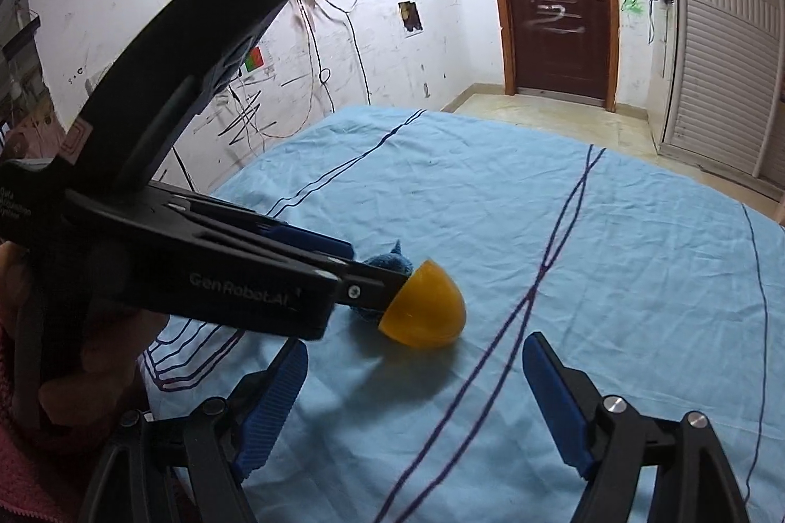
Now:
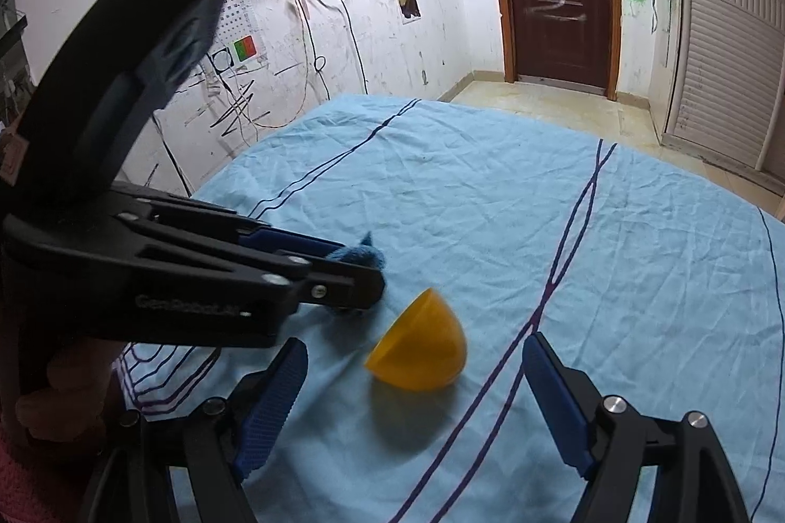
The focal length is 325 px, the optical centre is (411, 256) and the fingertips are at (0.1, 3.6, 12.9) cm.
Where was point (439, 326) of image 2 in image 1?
[442, 292]
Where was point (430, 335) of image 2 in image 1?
[433, 300]
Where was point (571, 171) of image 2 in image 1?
[563, 172]
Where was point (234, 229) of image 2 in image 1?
[257, 225]
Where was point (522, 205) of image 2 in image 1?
[518, 202]
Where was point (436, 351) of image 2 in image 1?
[440, 314]
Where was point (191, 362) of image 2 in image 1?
[215, 340]
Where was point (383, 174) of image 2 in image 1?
[392, 176]
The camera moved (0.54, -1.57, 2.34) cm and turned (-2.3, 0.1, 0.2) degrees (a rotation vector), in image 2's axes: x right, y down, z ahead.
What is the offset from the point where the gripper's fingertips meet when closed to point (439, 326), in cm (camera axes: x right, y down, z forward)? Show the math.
Same point in image 1: (442, 292)
Lens distortion: small
Corrected for the turn = (442, 292) rotated by (2.3, -0.1, -0.2) degrees = (441, 279)
Shift in y = 279 - 326 = -47 px
Pixels from centre = 279 - 256 = 23 px
Depth = (focal length * move down - pixels from centre * move ahead) / shift = (325 * (-1.57) - 23 * 2.34) / (-47) = (-510.25 - 53.82) / (-47) = -564.07 / (-47) = 12.0 cm
Right of the camera = (x - centre x) * depth / focal length = (439 - 411) * 12.0 / 325 = 1.0 cm
Down from the camera = (y - centre y) * depth / focal length = (326 - 256) * 12.0 / 325 = 2.6 cm
From the fingertips = (right, down, depth) - fingertips = (1.0, 2.6, 12.0) - (0.1, 3.6, 12.9) = (0.9, -1.0, -0.9) cm
If I closed now, would that point be between the fingertips? maybe
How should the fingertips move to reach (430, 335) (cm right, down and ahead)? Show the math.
Same point in image 1: (433, 300)
Lens distortion: small
Corrected for the turn = (433, 300) rotated by (2.3, -0.1, -0.2) degrees = (432, 287)
Shift in y = 287 - 335 = -48 px
Pixels from centre = 287 - 256 = 31 px
Depth = (focal length * move down - pixels from centre * move ahead) / shift = (325 * (-1.57) - 31 * 2.34) / (-48) = (-510.25 - 72.54) / (-48) = -582.79 / (-48) = 12.1 cm
Right of the camera = (x - centre x) * depth / focal length = (430 - 411) * 12.1 / 325 = 0.7 cm
Down from the camera = (y - centre y) * depth / focal length = (335 - 256) * 12.1 / 325 = 2.9 cm
From the fingertips = (right, down, depth) - fingertips = (0.7, 2.9, 12.1) - (0.1, 3.6, 12.9) = (0.6, -0.7, -0.8) cm
If I closed now, would that point be between the fingertips? yes
